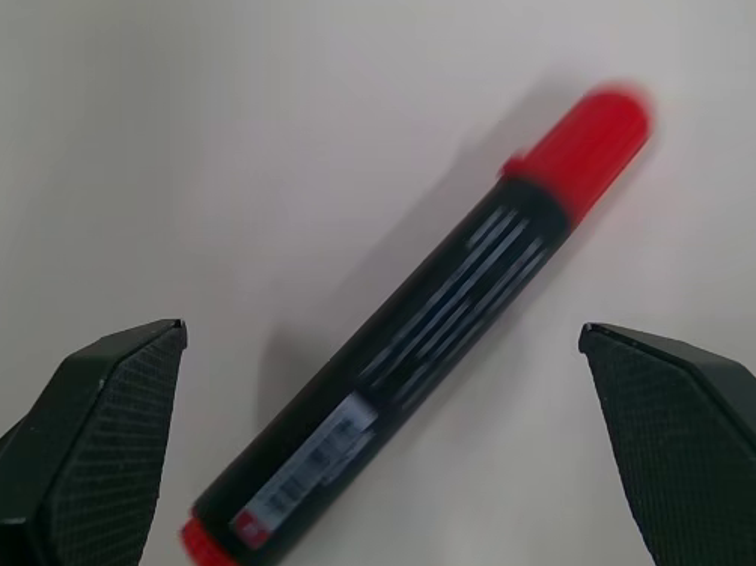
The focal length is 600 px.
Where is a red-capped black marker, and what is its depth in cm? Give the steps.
Location: (414, 327)
Opposite edges: (384, 301), (455, 365)
Size in the image = sqrt((455 - 384)^2 + (365 - 301)^2) = 96 px
Actual size: about 1.9 cm
Depth = focal length * actual size / size in the image = 600 * 1.9 / 96 = 11.9 cm
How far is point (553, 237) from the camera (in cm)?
11.9
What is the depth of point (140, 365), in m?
0.080
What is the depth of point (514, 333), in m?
0.132
